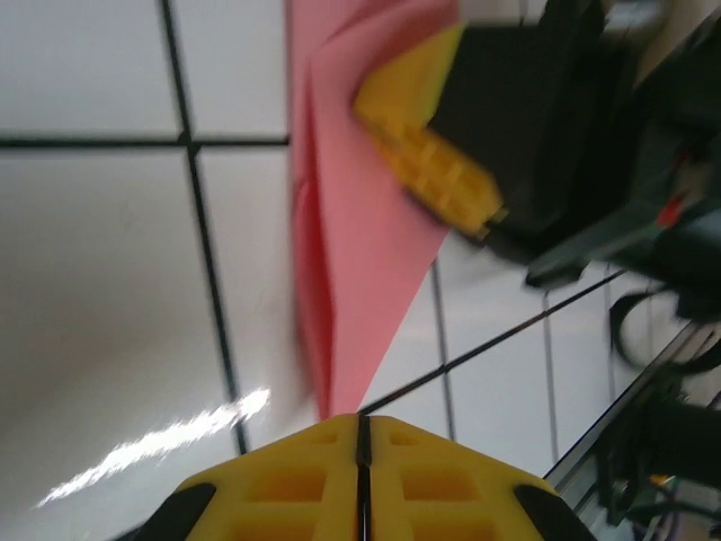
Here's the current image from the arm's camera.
So is pixel (220, 459) further from the camera than 200mm, would you say? (yes/no)
Answer: no
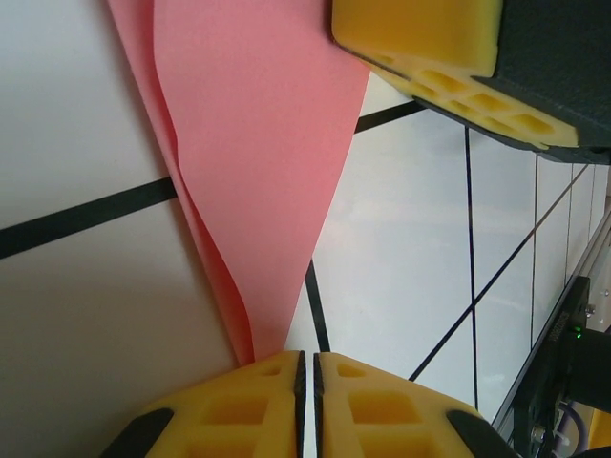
So is pixel (389, 380) further from the camera than 32mm, would you say? (yes/no)
Answer: yes
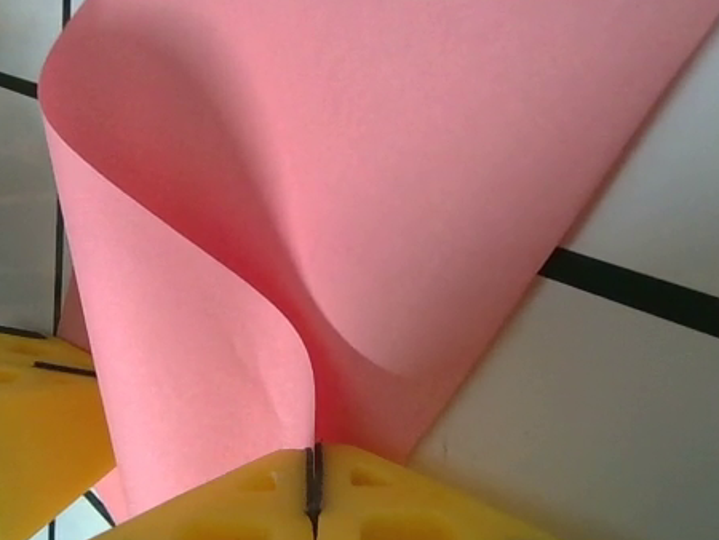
So is pixel (580, 227) further from the camera than 100mm, would you say? (yes/no)
Answer: no
